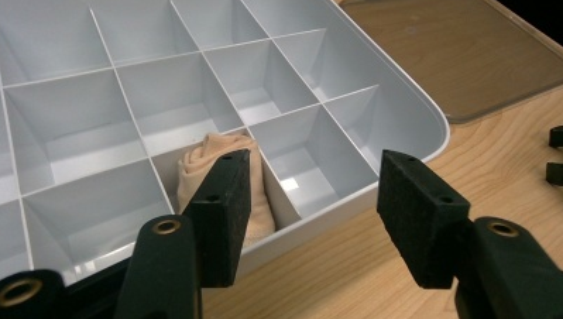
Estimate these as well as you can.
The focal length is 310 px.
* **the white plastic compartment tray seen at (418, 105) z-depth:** 22.3 cm.
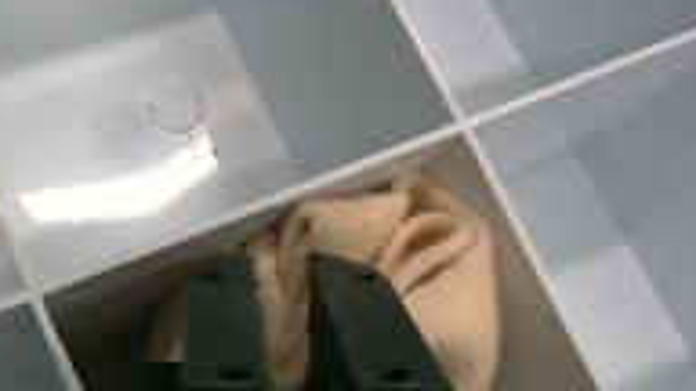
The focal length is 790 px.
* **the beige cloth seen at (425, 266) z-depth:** 9.6 cm.
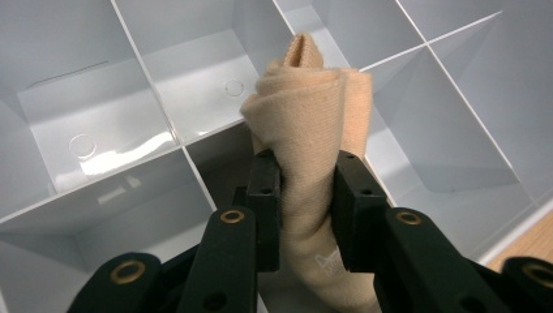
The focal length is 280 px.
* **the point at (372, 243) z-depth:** 7.3 cm.
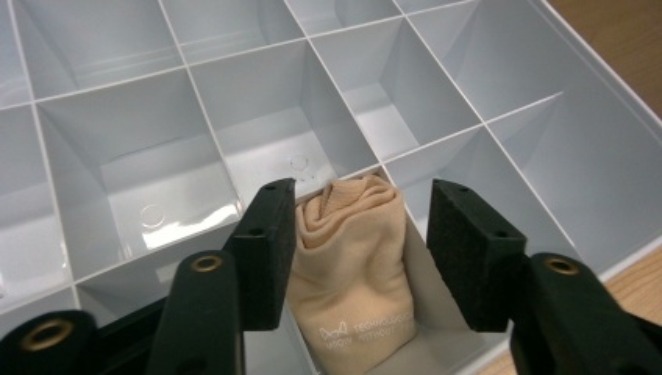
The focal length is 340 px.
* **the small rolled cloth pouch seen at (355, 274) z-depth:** 14.2 cm.
